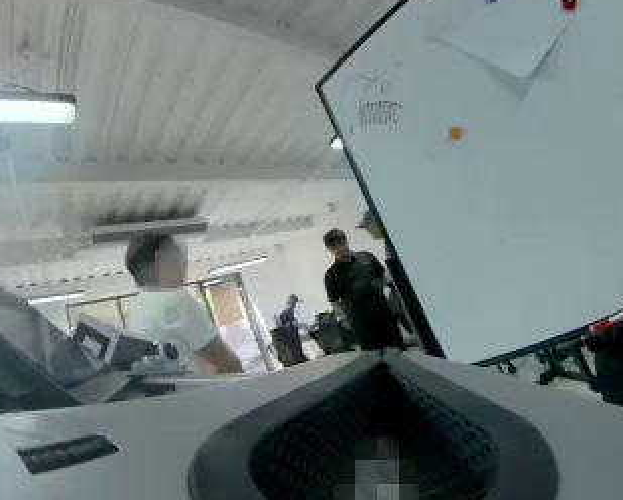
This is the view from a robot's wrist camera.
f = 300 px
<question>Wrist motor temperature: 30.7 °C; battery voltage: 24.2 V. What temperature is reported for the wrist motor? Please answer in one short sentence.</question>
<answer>The wrist motor temperature is 30.7 °C.</answer>
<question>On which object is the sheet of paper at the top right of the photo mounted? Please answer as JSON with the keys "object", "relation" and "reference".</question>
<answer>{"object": "sheet of paper", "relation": "on", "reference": "whiteboard"}</answer>
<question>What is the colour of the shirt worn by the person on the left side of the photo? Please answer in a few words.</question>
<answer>White</answer>
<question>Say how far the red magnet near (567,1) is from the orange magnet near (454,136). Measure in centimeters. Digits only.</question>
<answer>39.3</answer>
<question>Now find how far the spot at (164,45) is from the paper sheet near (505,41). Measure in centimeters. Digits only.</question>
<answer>216.6</answer>
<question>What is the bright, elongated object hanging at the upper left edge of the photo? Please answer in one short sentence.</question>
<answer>It is a ceiling light.</answer>
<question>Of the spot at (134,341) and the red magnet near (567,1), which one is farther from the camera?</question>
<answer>red magnet near (567,1)</answer>
